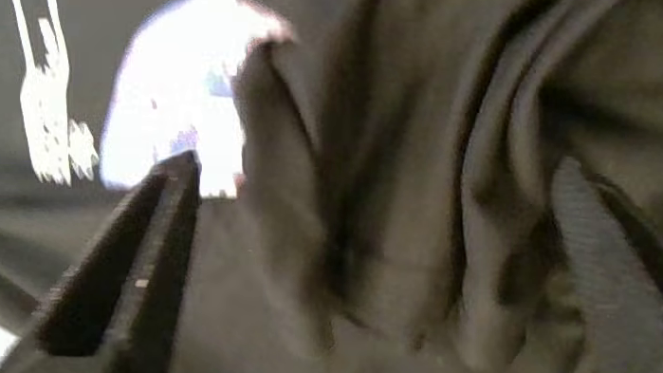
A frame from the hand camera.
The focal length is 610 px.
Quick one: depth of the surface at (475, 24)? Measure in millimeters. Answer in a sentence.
The surface at (475, 24) sits about 152 millimeters away.
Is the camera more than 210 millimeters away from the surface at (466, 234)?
no
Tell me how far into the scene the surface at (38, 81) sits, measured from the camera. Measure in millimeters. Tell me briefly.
Close to 280 millimeters.
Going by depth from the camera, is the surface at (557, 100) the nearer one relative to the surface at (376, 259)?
yes
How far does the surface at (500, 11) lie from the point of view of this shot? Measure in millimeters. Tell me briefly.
Maybe 143 millimeters.
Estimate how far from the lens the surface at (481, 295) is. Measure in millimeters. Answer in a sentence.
Its depth is about 157 millimeters.
